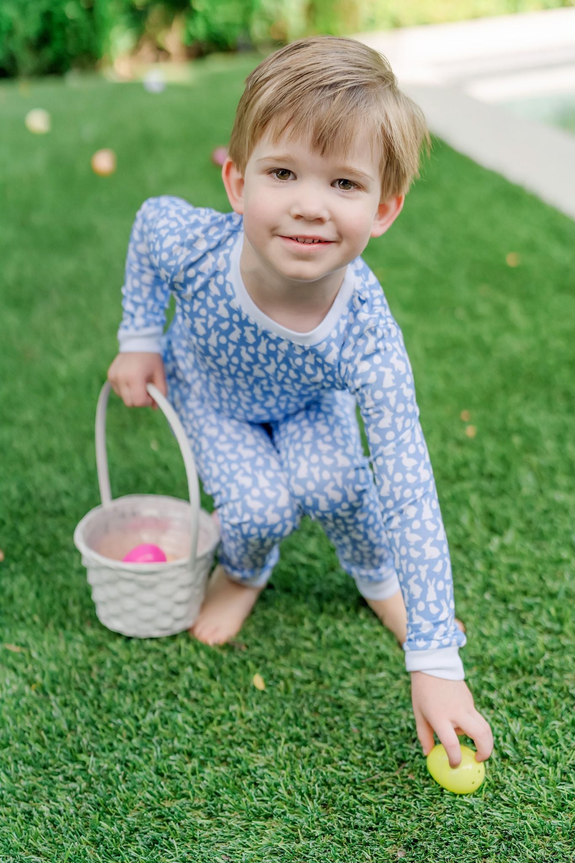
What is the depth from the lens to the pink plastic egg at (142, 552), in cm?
194.8
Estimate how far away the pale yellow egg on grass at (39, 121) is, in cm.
563.7
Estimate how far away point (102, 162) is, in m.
4.750
